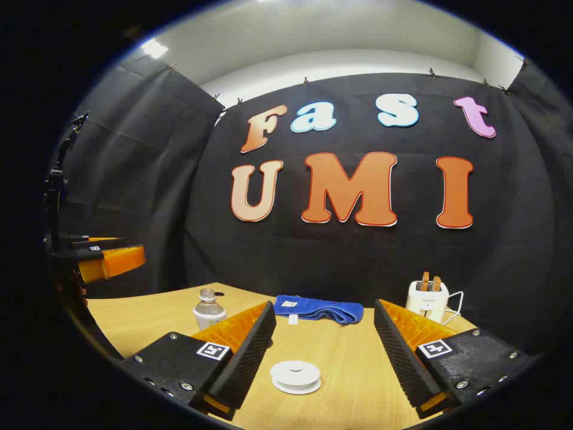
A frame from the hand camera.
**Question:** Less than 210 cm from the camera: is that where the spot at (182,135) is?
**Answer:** Yes.

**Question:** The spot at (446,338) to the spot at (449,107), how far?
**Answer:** 103 cm.

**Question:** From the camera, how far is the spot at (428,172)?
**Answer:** 52 cm.

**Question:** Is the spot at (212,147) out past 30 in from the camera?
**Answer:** Yes.

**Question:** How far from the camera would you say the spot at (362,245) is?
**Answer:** 63 cm.

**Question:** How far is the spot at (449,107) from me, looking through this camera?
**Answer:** 50 cm.

